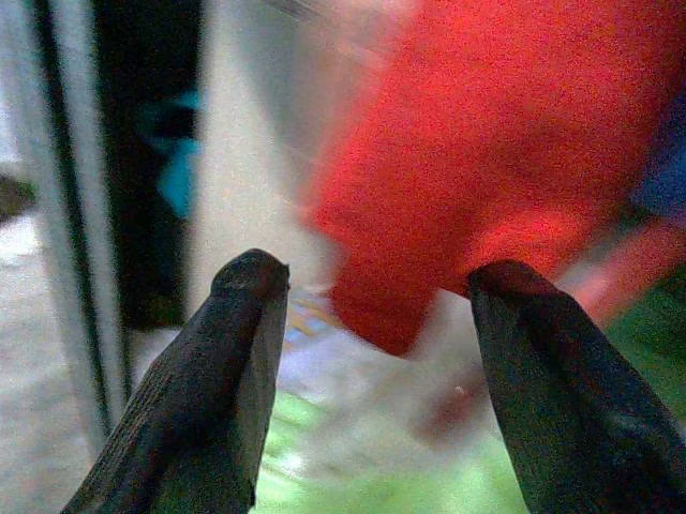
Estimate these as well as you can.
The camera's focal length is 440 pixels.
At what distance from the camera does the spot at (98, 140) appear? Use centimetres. 34.4 cm
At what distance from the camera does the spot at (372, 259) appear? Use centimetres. 9.2 cm
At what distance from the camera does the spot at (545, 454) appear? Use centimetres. 6.7 cm
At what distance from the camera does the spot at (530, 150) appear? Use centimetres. 8.1 cm
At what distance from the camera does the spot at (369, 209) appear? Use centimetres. 8.7 cm
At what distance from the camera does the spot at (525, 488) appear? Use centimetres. 7.3 cm
